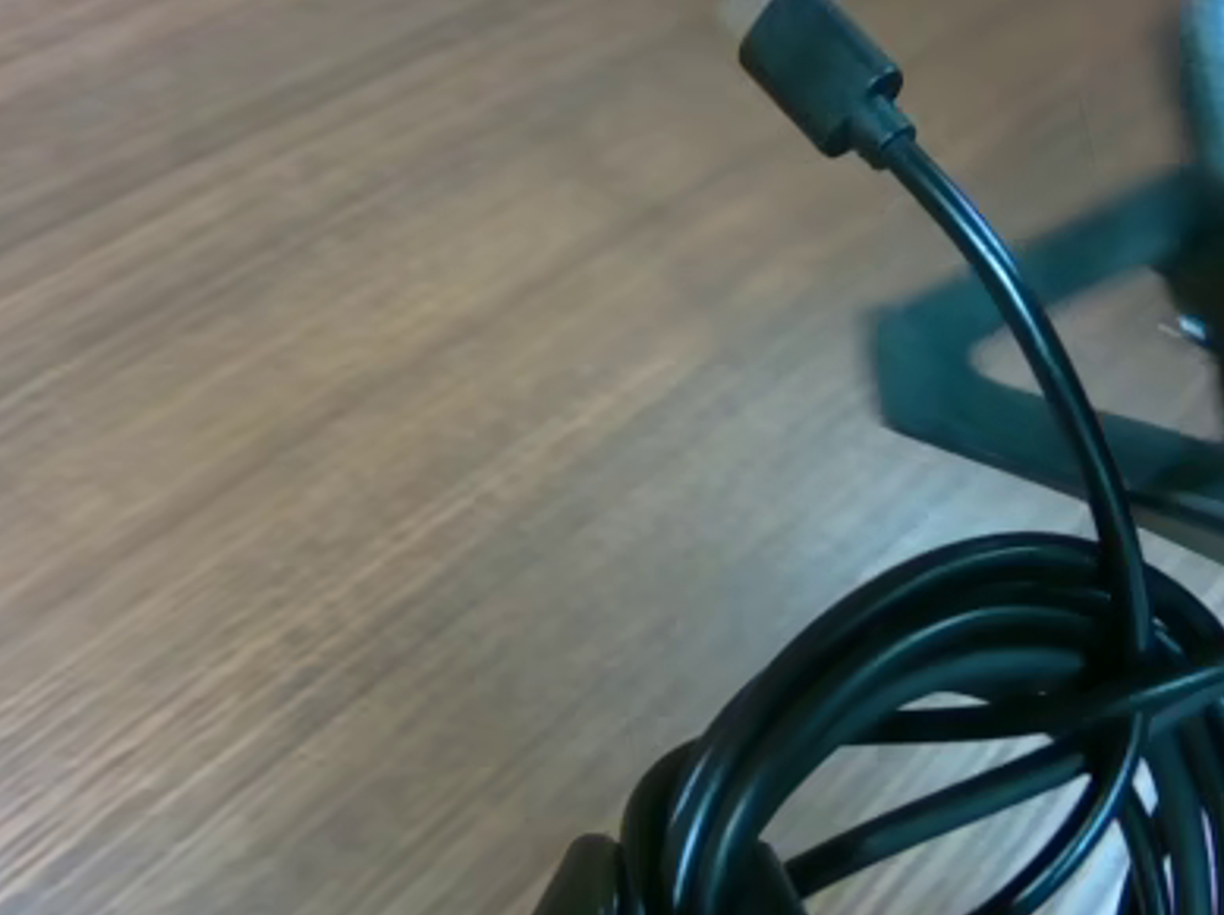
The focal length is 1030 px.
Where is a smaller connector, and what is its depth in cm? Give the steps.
Position in the image: (825, 73)
Endpoints: (777, 103), (855, 25)
Size in pixels = √((855 - 777)² + (103 - 25)²) = 110 px
Real size ≈ 1.2 cm
Depth = focal length × real size / size in pixels = 1030 × 1.2 / 110 = 11.2 cm
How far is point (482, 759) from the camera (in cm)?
26.2
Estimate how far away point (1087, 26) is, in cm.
45.0
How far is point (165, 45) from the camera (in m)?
0.335
